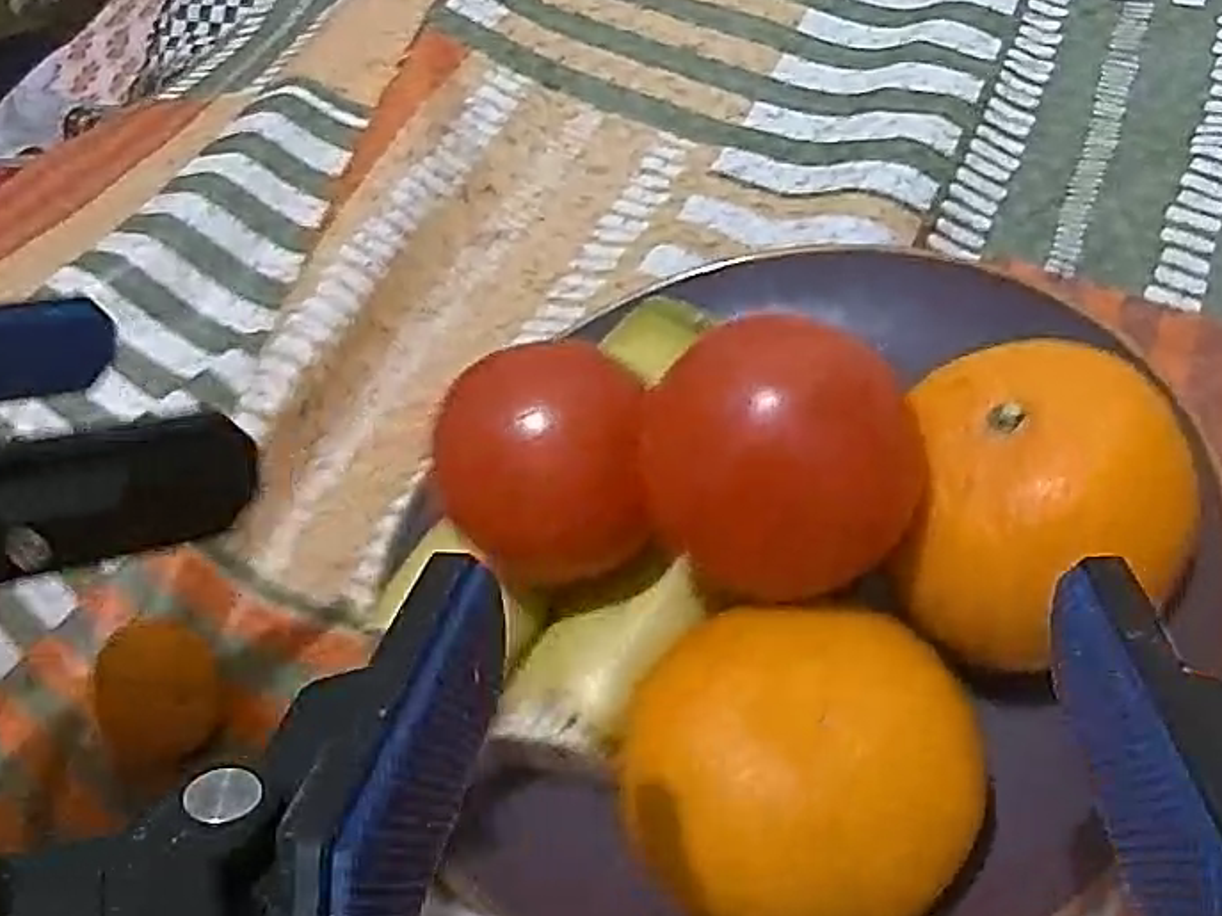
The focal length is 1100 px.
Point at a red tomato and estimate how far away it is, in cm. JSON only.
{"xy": [787, 470], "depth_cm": 17.2}
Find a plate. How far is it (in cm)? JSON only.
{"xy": [539, 856], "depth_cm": 19.6}
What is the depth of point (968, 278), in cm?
28.0
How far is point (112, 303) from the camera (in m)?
0.34
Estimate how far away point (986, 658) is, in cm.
19.8
